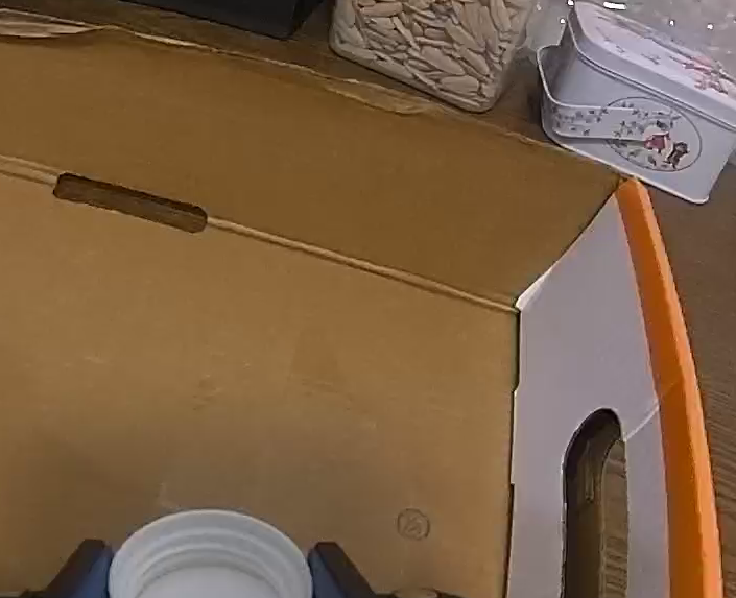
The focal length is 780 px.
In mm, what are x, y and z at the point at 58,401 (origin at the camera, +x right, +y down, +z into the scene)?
(-88, 29, 209)

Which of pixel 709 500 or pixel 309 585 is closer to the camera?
pixel 309 585

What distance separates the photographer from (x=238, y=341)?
24.3 cm

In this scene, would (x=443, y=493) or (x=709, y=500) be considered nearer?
(x=709, y=500)

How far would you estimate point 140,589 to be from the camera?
4.95 inches

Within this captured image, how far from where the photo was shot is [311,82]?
0.789ft

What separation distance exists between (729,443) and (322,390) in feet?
0.54

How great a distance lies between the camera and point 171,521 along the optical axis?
0.14 m

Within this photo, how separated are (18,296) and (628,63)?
311mm

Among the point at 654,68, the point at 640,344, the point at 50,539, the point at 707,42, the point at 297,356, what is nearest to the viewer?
the point at 50,539

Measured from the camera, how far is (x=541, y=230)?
26.4cm

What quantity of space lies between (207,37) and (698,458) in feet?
1.12

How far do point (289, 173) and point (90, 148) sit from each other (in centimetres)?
7.4

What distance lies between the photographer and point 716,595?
13.4cm

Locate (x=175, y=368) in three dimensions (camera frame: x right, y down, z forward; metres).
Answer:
(-0.058, 0.021, 0.229)

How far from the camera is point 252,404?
0.743ft

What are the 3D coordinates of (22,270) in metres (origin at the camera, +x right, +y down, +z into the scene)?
(-0.113, -0.011, 0.240)

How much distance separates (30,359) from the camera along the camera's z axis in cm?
21.6

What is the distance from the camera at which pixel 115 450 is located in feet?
0.67

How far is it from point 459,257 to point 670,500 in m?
0.14

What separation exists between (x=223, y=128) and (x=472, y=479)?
139 millimetres

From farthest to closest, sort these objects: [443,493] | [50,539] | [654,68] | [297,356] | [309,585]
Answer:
[654,68] > [297,356] > [443,493] > [50,539] > [309,585]

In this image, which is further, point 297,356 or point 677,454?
point 297,356
